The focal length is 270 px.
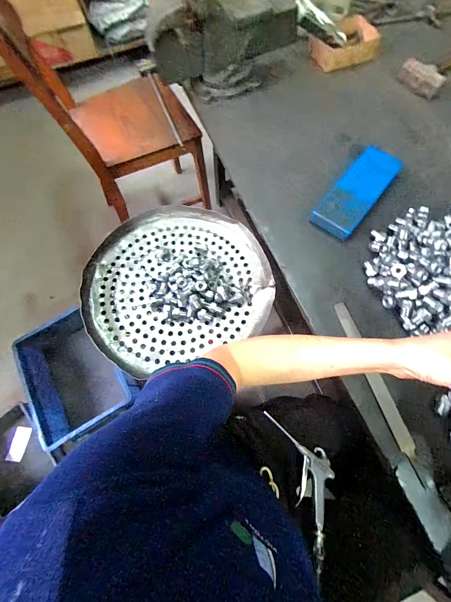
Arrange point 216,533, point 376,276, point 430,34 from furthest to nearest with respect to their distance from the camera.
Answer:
point 430,34, point 376,276, point 216,533

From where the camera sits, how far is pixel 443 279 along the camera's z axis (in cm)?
44.7

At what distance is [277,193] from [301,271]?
18.6cm

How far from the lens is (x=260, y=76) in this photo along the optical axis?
72.5cm

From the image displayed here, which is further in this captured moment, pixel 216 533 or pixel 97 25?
pixel 97 25

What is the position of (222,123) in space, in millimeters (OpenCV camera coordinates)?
(-7, -482, 719)

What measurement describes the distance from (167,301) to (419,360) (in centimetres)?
43.0

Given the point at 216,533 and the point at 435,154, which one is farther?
the point at 435,154

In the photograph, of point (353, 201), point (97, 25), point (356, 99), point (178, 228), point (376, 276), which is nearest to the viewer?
point (376, 276)

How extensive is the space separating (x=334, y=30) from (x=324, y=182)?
52.1cm

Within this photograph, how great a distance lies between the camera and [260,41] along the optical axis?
2.276 ft

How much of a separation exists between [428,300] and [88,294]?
64.8cm

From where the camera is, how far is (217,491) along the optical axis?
0.439 m

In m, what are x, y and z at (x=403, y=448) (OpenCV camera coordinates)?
(0.279, 0.231, 0.416)

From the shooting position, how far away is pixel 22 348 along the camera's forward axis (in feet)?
2.983

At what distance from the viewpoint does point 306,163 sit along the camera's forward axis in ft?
2.028

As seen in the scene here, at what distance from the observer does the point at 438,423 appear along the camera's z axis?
0.424 m

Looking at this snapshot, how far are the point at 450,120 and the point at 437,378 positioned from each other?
0.749m

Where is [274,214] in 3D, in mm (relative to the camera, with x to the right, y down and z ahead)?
(106, -186, 572)

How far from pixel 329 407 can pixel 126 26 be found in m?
2.383

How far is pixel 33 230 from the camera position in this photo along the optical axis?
106.2 cm

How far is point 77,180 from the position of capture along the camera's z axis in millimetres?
1326

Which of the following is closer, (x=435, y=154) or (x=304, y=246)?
(x=304, y=246)
